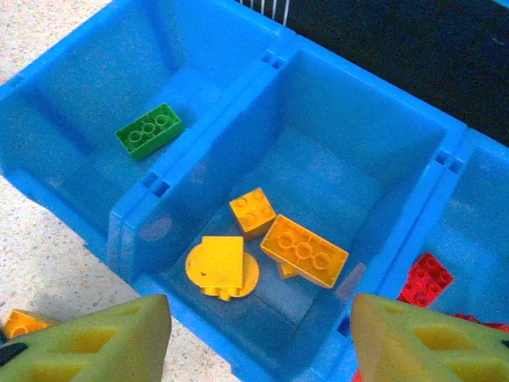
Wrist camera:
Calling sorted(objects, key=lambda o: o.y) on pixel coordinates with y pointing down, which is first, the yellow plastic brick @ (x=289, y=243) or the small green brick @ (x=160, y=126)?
the small green brick

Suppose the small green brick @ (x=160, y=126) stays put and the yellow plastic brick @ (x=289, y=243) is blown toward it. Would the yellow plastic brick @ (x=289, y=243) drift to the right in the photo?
no

